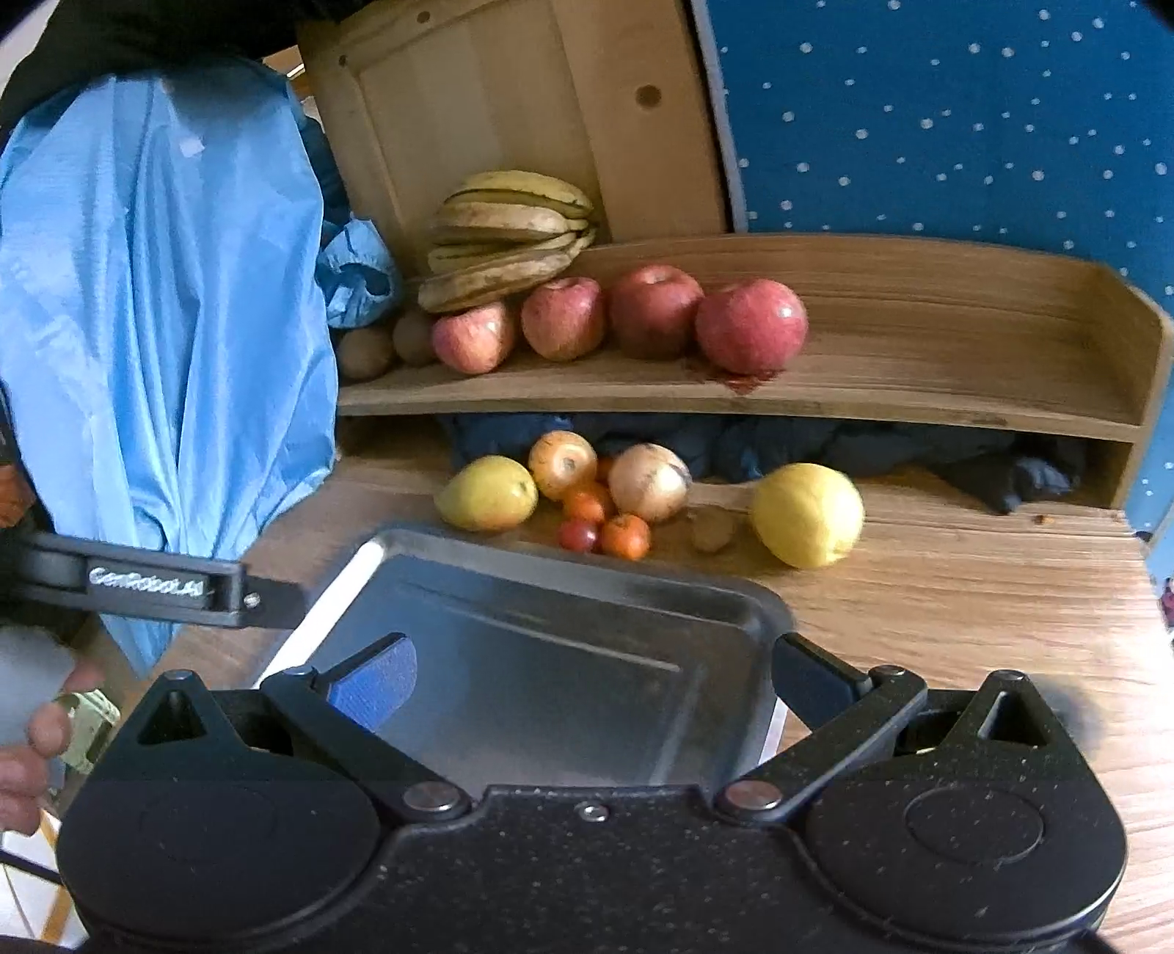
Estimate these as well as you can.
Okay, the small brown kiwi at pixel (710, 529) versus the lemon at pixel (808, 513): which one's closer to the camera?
The lemon is closer to the camera.
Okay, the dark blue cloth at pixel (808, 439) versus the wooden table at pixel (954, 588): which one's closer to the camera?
The wooden table is closer to the camera.
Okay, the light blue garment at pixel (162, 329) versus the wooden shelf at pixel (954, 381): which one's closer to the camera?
The wooden shelf is closer to the camera.
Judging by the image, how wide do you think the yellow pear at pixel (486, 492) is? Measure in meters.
0.063 meters or so.
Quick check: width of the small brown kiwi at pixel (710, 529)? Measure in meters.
0.026 meters or so.
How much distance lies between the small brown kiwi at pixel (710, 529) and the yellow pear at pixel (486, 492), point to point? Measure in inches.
Roughly 5.5 inches in a straight line.
